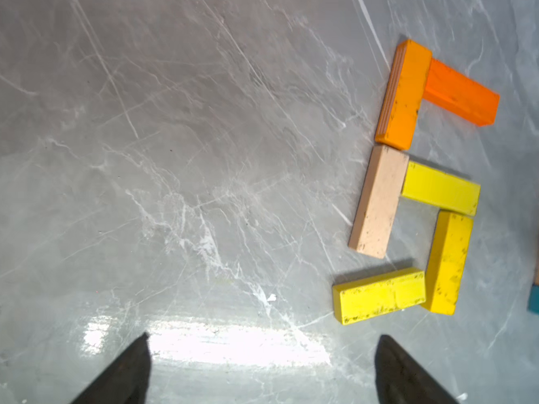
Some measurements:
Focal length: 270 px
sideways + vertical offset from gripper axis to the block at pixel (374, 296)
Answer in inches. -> right 3.8 and down 3.6
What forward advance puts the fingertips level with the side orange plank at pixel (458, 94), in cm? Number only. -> 20.5
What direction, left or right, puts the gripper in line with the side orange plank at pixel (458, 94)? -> right
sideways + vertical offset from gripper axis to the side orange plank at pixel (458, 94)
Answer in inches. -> right 7.1 and up 2.1
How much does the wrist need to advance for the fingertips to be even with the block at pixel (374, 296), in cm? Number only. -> 11.3
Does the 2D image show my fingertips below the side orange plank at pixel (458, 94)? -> yes
